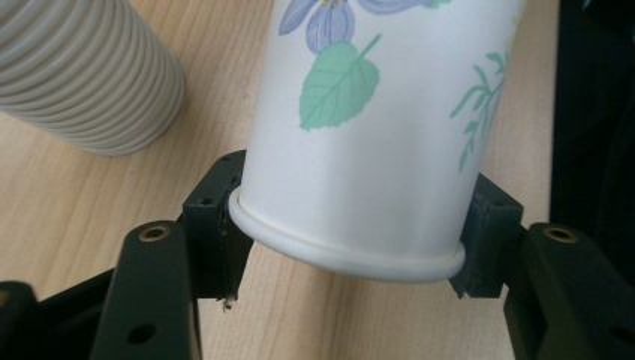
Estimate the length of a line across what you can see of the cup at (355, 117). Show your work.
Real size ≈ 5.1 cm
Edge pixels: (260, 96), (483, 147)
Apparent size = √((483 - 260)² + (147 - 96)²) = 229 px
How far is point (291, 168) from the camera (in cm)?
6.8
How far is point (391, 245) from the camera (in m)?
0.067
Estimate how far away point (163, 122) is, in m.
0.172
